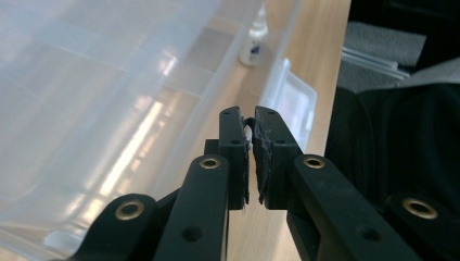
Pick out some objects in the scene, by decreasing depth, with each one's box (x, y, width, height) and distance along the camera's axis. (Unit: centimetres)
1. white plastic bottle: [239, 4, 29, 62], 30.2 cm
2. clear plastic container: [0, 0, 298, 260], 28.6 cm
3. clear plastic container: [260, 60, 57, 91], 21.5 cm

